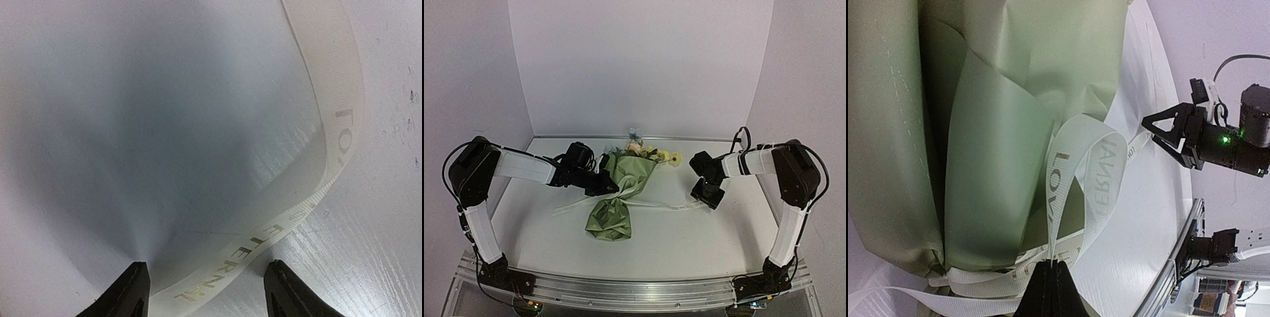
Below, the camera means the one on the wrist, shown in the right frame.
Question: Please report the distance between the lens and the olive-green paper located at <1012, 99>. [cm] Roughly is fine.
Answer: 7 cm

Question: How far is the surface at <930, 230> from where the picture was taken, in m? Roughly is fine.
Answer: 0.08 m

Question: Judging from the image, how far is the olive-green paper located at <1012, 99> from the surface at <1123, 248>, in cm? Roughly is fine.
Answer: 29 cm

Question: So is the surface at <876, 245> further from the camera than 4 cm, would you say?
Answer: Yes

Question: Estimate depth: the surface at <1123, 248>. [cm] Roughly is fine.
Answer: 29 cm

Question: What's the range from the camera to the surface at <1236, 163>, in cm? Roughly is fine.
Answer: 24 cm

